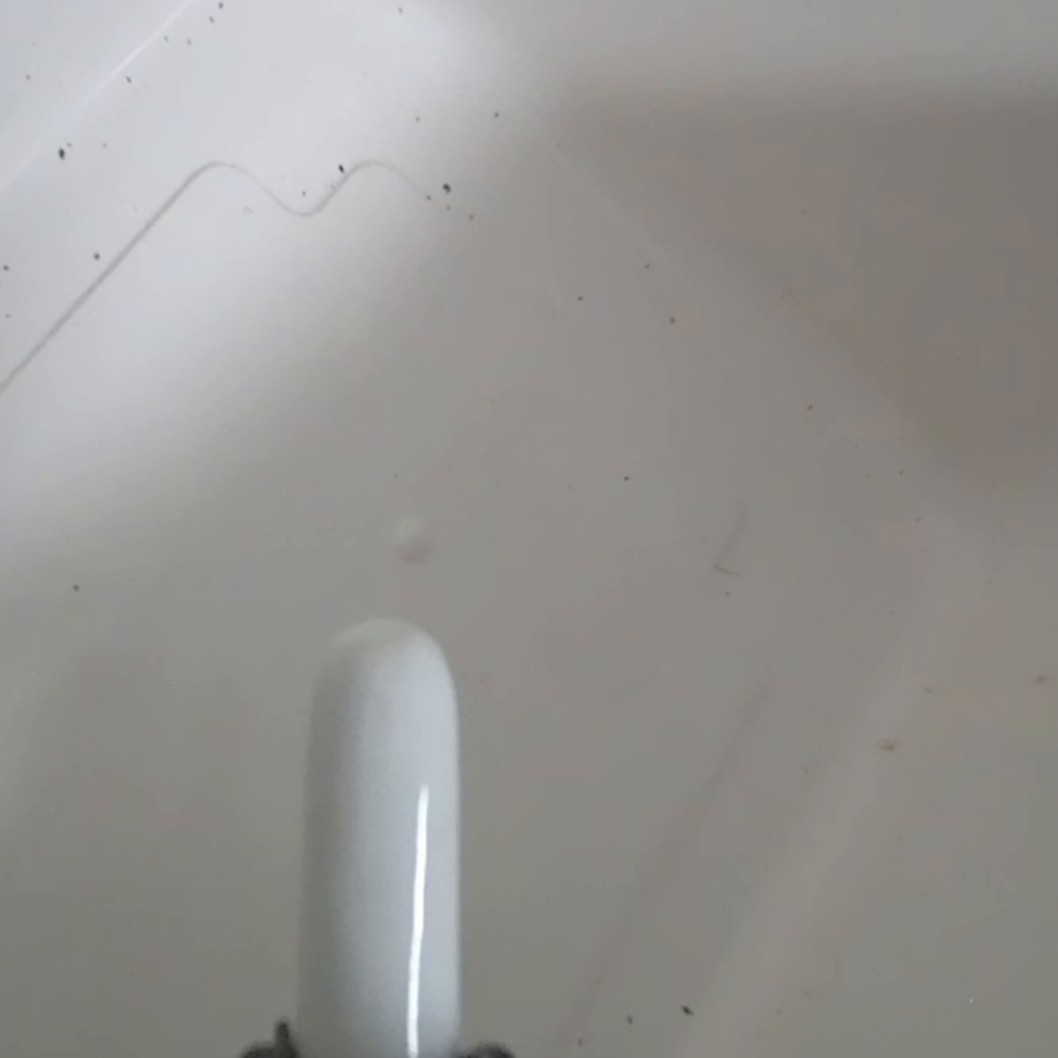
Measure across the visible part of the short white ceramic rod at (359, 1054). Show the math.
Actual span ≈ 1.2 cm
Opposite edges: (299, 1054), (455, 1054)
Span in the image = 455 - 299 = 156 px
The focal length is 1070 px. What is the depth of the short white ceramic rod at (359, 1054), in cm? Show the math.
Depth = focal length · actual span / span in the image = 1070 · 1.2 / 156 = 8.2 cm
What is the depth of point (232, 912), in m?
0.171
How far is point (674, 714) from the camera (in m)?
0.196
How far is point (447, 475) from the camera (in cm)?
19.1
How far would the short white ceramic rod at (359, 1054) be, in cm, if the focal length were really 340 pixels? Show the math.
Depth = focal length · actual span / span in the image = 340 · 1.2 / 156 = 2.6 cm
